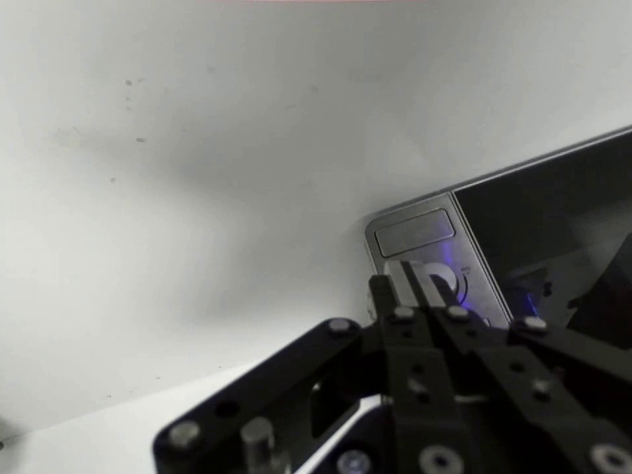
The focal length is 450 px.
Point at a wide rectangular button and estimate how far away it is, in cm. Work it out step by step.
Pixel: (416, 232)
Endpoints: (378, 244), (450, 221)
Apparent span = √((450 - 378)² + (244 - 221)²) = 76 px
Real span ≈ 5.9 cm
Distance from the camera = focal length × real span / apparent span = 450 × 5.9 / 76 = 34.9 cm
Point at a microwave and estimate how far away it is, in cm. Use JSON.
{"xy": [592, 217], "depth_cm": 33.3}
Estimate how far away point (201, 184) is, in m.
0.313
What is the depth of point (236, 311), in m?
0.497
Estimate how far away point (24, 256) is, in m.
0.336
